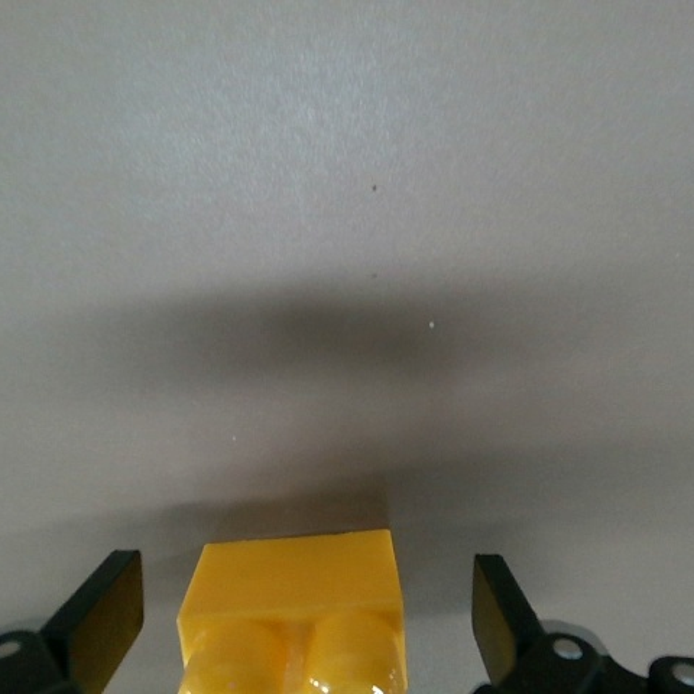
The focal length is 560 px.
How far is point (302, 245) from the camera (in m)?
0.16
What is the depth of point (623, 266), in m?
0.17
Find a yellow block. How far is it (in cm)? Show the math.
Pixel: (291, 615)
Opposite edges: (178, 617), (402, 611)
Apparent size = sqrt((402 - 178)^2 + (617 - 611)^2) = 224 px
Real size: about 6.1 cm
Depth = focal length * real size / apparent size = 560 * 6.1 / 224 = 15.2 cm
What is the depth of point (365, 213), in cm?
16.2
